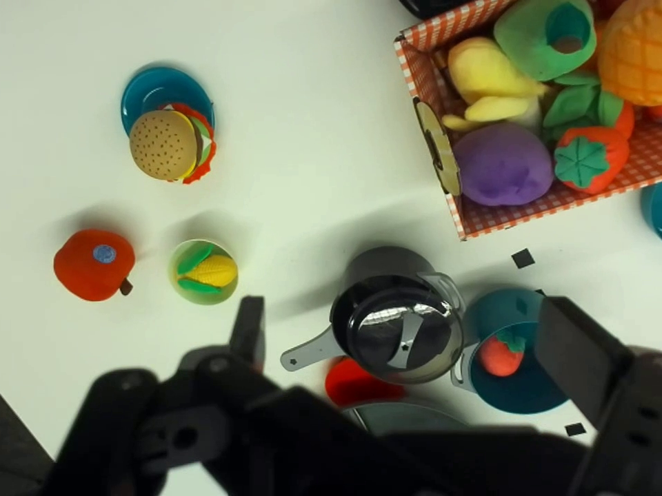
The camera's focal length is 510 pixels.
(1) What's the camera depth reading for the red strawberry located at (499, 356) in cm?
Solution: Around 55.0 centimeters
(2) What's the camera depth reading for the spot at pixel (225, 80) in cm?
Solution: Around 50.6 centimeters
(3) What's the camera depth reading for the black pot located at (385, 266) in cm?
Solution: Around 49.8 centimeters
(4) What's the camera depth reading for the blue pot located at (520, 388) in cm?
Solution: Around 56.7 centimeters
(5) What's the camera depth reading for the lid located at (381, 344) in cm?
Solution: Around 50.0 centimeters
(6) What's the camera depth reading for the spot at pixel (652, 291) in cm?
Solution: Around 56.5 centimeters
